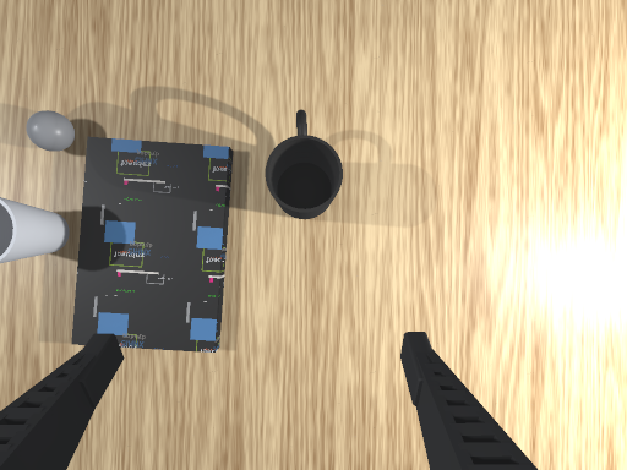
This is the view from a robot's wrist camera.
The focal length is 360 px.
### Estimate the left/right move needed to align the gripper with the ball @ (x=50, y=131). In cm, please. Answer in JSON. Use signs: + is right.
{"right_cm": -25.5}

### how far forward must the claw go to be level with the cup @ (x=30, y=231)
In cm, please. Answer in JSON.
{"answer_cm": 20.5}

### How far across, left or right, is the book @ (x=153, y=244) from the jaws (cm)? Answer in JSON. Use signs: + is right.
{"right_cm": -15.6}

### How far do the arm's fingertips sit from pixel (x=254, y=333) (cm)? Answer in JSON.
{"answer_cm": 29.8}

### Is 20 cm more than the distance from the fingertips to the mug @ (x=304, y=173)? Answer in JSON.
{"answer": false}

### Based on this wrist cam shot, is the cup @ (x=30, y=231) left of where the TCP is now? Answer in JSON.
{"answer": true}

